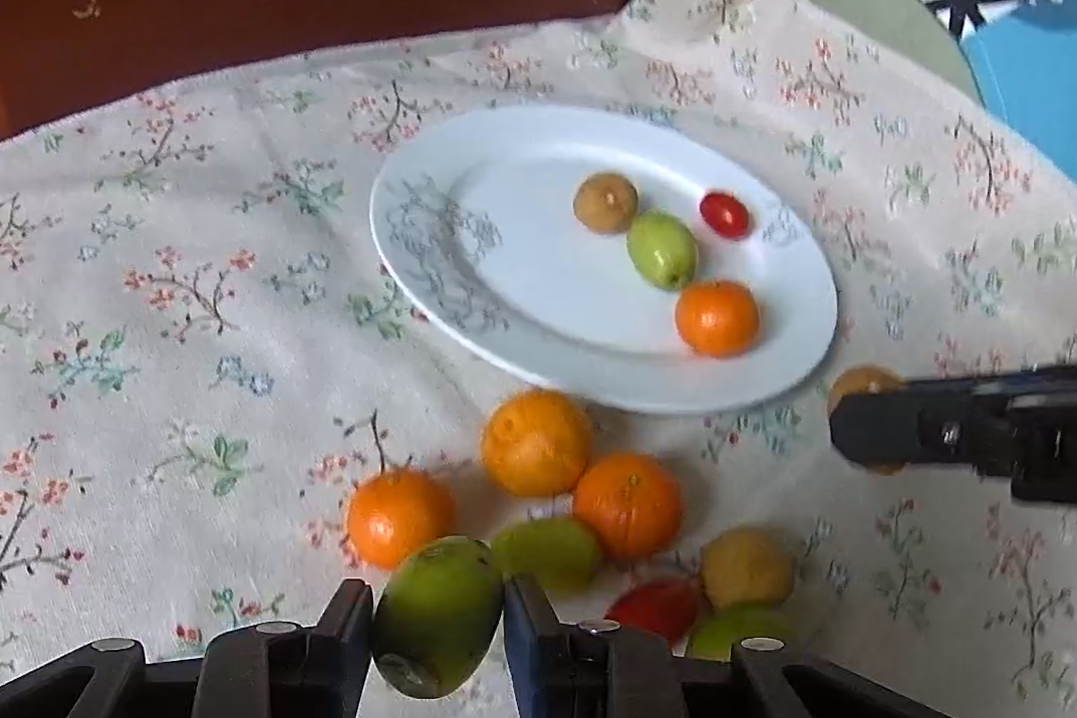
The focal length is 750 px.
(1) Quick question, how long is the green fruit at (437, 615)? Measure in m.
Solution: 0.036 m.
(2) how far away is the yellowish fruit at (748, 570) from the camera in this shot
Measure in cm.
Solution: 20.0 cm.
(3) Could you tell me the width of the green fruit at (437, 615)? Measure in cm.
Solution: 2.4 cm.
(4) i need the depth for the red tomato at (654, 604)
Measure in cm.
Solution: 19.7 cm.
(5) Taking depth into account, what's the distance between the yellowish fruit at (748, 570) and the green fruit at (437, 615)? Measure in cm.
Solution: 10.4 cm.
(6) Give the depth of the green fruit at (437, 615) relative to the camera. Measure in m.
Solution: 0.144 m.
